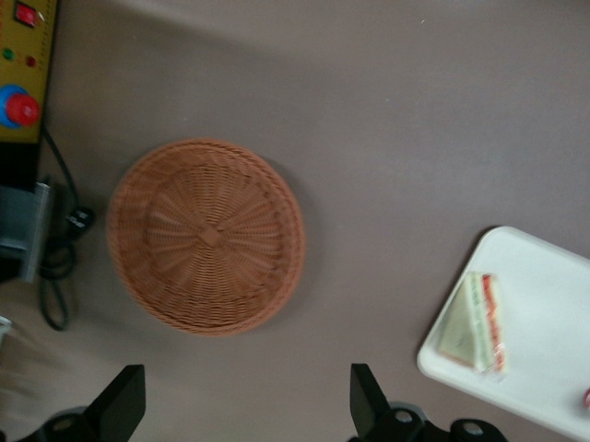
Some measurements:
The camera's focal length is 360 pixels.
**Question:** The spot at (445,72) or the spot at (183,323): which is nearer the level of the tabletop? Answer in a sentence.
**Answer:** It's the spot at (445,72).

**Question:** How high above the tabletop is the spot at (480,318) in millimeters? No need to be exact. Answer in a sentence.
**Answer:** It's 16 millimeters up.

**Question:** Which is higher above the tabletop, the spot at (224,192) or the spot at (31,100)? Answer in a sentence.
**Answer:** It's the spot at (31,100).

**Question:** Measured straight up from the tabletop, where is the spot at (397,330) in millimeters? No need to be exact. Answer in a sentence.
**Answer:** Its height is 0 millimeters.

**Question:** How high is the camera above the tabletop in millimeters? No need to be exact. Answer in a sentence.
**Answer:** It's 547 millimeters up.

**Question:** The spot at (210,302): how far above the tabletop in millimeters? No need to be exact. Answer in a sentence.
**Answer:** Its height is 24 millimeters.

